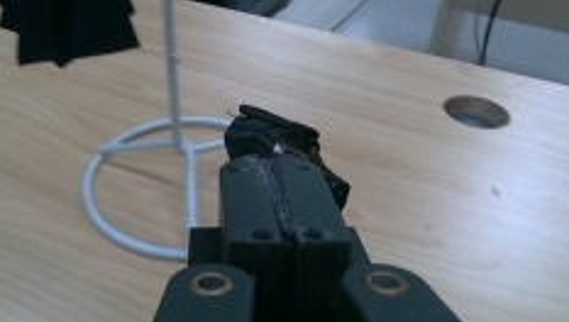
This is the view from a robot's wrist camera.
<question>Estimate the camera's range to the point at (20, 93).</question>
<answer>Approximately 403 mm.</answer>
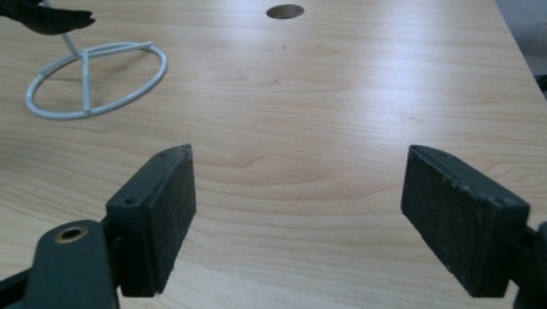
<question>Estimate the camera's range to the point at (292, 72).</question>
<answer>Approximately 296 mm.</answer>
